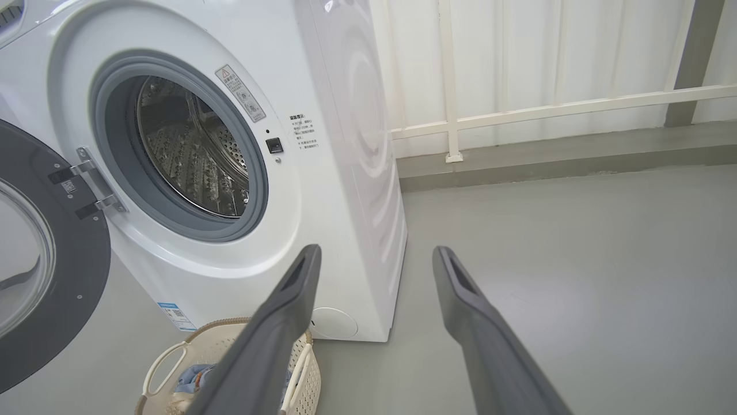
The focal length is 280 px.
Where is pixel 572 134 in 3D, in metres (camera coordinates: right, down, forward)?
(0.831, -0.295, 1.115)

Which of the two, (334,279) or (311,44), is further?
(334,279)

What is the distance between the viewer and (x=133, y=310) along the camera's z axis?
2.897ft

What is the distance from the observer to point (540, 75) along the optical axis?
98.4 cm

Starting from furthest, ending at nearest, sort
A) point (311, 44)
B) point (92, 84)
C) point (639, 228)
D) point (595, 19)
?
point (595, 19) > point (639, 228) > point (92, 84) > point (311, 44)

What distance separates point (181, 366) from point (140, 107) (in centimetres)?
49.3

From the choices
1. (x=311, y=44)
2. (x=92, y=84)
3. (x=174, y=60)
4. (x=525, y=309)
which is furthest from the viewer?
(x=525, y=309)

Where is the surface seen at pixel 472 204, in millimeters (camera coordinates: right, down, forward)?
(361, -9, 962)

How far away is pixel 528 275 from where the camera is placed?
64.8cm

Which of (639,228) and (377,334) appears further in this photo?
(639,228)

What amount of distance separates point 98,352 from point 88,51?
806mm

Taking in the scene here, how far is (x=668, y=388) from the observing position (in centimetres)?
39.0

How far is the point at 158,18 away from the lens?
0.342 m

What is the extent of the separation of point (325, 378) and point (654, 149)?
120.3 centimetres

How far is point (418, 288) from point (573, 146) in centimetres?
84.2

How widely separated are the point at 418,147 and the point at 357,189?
32.92 inches

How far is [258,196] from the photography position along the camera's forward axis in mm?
459

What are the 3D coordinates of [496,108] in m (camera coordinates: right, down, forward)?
(0.494, -0.375, 1.067)

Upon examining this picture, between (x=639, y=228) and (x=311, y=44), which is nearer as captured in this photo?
(x=311, y=44)

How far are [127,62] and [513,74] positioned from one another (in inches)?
43.29

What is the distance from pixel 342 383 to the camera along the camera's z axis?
0.535 m

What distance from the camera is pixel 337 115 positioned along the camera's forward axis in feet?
1.292

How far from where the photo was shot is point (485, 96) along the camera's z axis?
1.054 metres
